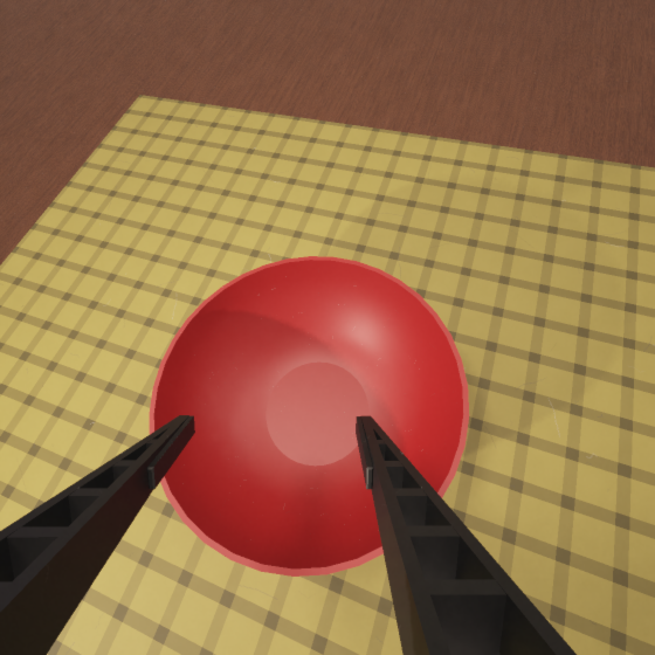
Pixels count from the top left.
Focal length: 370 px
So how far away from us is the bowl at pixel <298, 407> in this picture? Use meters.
0.272 m
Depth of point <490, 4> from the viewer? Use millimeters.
2117 mm
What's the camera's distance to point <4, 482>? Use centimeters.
27.5 cm
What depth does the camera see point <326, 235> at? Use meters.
0.342 m
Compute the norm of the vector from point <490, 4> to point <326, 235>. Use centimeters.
265.7 cm
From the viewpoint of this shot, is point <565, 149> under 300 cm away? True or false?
true
